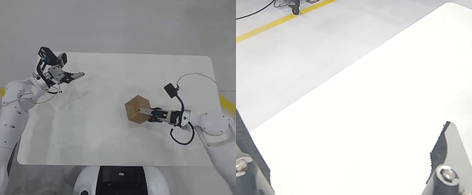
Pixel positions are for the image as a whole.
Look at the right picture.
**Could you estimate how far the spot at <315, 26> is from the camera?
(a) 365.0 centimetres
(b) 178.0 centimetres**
b

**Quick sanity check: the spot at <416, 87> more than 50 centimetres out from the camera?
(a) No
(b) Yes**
a

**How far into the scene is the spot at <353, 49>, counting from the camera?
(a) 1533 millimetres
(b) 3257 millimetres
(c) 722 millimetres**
a

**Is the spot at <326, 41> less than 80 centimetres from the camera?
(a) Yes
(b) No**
b

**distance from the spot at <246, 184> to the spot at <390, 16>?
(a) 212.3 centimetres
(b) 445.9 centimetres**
a

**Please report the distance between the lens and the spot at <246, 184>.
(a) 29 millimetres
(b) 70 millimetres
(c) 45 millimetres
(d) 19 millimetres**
b

